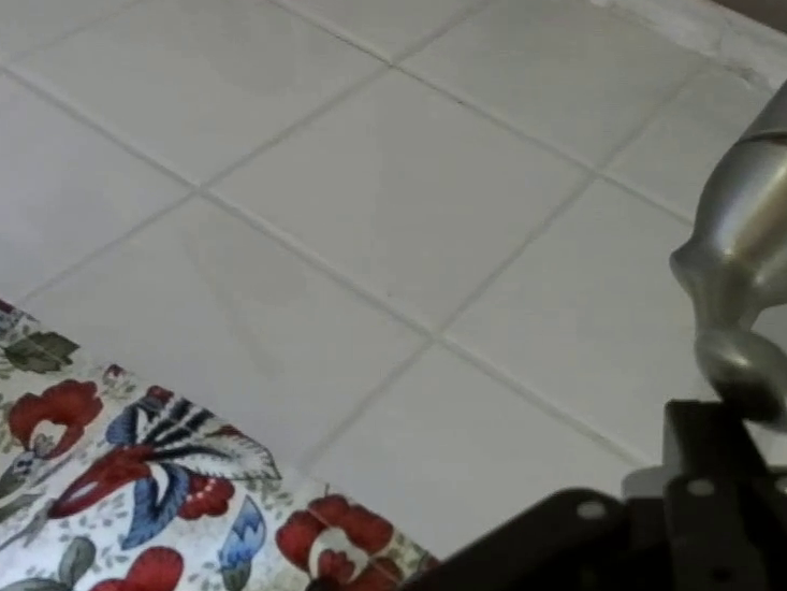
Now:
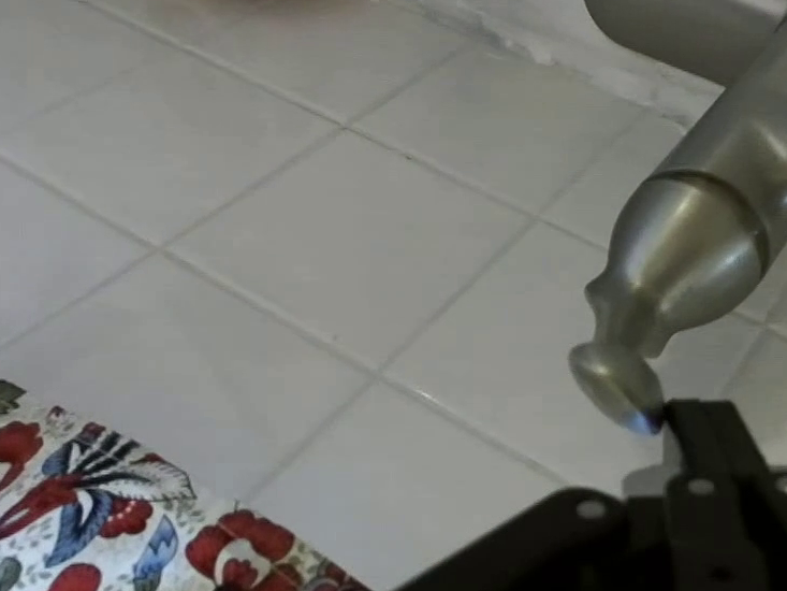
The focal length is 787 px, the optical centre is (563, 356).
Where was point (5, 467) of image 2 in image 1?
[61, 430]
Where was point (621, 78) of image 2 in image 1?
[683, 26]
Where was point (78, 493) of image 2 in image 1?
[152, 467]
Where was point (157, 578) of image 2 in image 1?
[247, 568]
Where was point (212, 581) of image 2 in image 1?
[306, 574]
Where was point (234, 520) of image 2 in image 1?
[326, 506]
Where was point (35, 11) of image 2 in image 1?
out of view
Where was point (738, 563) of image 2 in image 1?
on the gripper
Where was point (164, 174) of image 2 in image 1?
[202, 108]
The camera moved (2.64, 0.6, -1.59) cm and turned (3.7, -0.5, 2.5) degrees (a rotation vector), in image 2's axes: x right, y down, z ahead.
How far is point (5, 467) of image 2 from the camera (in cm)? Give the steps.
Same point in image 1: (61, 430)
Lens distortion: small
With the camera's turn undone = (61, 430) rotated by (-3.7, 0.5, -2.5) degrees = (71, 503)
Disparity in x = 71 - 5 = 66 px
Pixels from centre = 71 - 563 = -492 px
Depth = (focal length * move right - pixels from centre * move ahead) / disparity = (787 * 2.64 - (-492) * (-1.59)) / 66 = (2077.68 - 782.28) / 66 = 1295.4 / 66 = 19.6 cm
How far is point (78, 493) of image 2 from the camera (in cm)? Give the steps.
Same point in image 1: (152, 467)
Lens distortion: small
With the camera's turn undone = (152, 467) rotated by (-3.7, 0.5, -2.5) degrees = (162, 537)
Disparity in x = 162 - 78 = 84 px
Pixels from centre = 162 - 563 = -401 px
Depth = (focal length * move right - pixels from centre * move ahead) / disparity = (787 * 2.64 - (-401) * (-1.59)) / 84 = (2077.68 - 637.59) / 84 = 1440.09 / 84 = 17.1 cm
